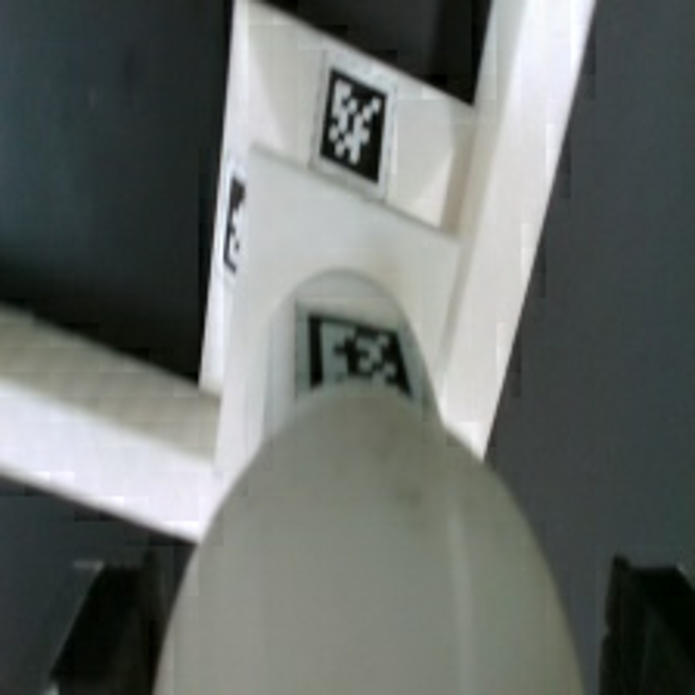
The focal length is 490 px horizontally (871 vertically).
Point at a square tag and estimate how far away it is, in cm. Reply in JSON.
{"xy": [352, 128], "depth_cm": 16.6}
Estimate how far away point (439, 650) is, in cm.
5.2
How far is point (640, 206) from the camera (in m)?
0.195
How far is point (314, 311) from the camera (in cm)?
10.9
